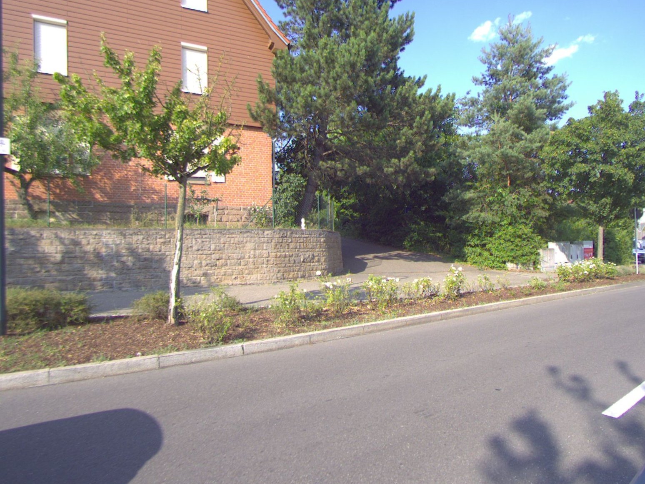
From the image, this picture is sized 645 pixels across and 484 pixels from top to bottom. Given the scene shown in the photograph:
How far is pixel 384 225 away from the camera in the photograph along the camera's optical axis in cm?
2773

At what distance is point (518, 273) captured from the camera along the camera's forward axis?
16939 mm

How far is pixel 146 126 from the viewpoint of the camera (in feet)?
18.8

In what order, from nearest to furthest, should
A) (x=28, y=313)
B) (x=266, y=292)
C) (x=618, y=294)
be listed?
(x=28, y=313)
(x=266, y=292)
(x=618, y=294)

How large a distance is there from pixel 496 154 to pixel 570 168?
2782 mm

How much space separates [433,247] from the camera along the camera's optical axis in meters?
25.6

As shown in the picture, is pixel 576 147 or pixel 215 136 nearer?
pixel 215 136

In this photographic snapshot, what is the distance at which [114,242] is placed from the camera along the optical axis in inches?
451

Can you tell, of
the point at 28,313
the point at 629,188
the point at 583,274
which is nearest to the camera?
the point at 28,313

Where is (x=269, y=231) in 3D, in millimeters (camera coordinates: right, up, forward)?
(-1664, 330, 13195)

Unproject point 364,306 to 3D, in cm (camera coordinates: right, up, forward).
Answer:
(84, -124, 825)

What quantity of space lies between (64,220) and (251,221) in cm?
597

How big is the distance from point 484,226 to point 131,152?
55.0ft

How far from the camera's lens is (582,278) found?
44.1 feet

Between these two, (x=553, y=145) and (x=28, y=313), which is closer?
(x=28, y=313)

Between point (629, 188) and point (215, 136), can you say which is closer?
point (215, 136)

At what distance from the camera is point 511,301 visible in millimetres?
9595

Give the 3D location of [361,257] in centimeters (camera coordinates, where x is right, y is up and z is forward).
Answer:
(193, -73, 2038)

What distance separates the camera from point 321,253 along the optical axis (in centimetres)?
1455

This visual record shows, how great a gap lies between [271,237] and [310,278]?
1.94m

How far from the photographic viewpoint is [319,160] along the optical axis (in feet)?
62.4

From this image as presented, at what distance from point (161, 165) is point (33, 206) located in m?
9.47

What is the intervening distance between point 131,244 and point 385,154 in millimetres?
9972
